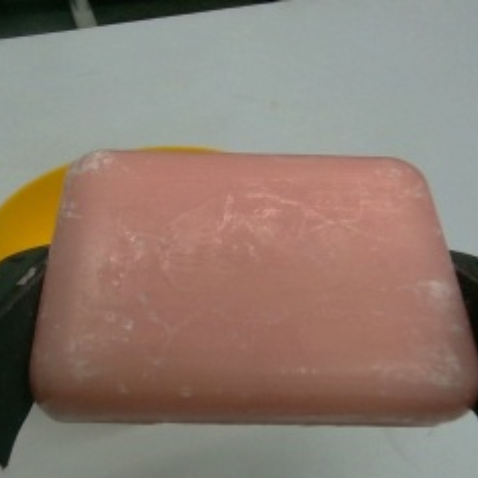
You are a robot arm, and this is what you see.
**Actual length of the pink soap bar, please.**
71 millimeters

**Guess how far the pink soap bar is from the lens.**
73 millimeters

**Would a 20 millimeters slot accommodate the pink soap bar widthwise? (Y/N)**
N

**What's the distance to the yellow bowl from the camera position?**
180 millimeters

